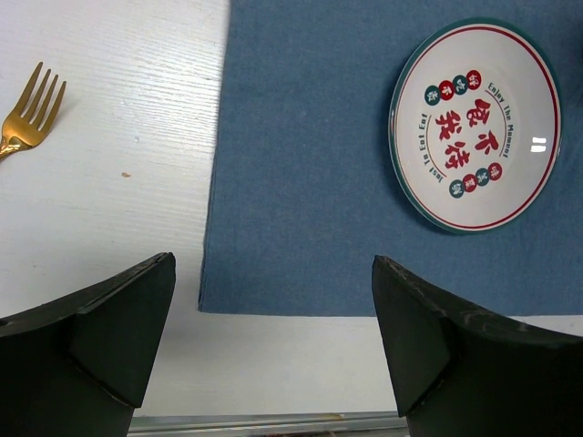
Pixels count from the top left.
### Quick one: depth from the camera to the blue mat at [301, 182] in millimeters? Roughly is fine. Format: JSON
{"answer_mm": 318}

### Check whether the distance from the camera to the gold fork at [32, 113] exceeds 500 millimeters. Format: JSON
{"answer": false}

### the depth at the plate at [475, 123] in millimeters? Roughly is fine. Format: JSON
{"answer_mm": 354}

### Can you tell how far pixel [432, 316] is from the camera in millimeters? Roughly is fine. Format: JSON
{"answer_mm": 87}

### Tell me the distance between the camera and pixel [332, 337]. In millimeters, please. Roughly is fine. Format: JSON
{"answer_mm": 348}

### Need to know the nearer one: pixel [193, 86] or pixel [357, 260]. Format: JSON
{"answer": "pixel [193, 86]"}

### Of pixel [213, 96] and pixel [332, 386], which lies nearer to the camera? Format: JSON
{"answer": "pixel [213, 96]"}

